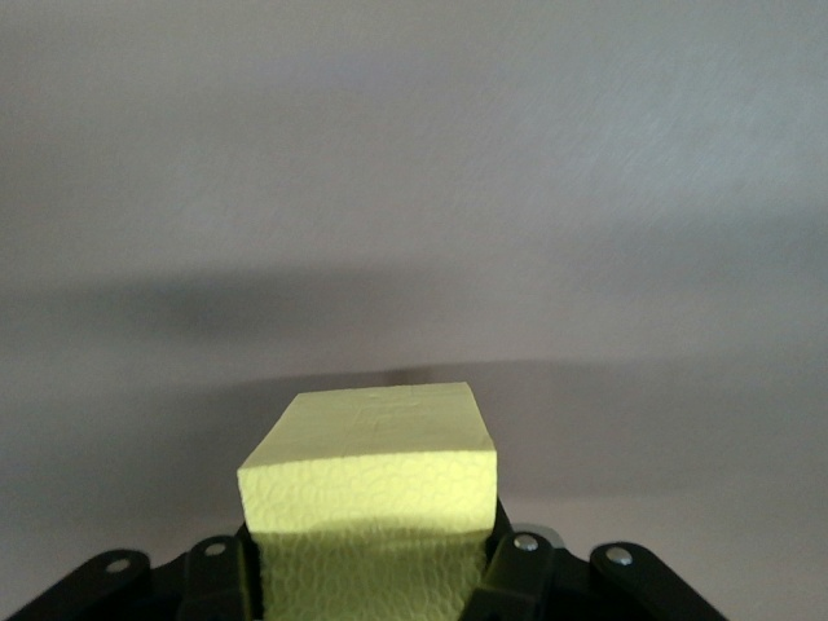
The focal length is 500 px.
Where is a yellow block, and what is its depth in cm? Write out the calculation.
Pixel: (369, 485)
Endpoints: (242, 501), (494, 501)
Apparent size = 494 − 242 = 252 px
True size ≈ 6.0 cm
Distance from the camera = focal length × true size / apparent size = 500 × 6.0 / 252 = 11.9 cm
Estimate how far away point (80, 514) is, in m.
0.25
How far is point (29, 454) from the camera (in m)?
0.24
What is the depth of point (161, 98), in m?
0.21
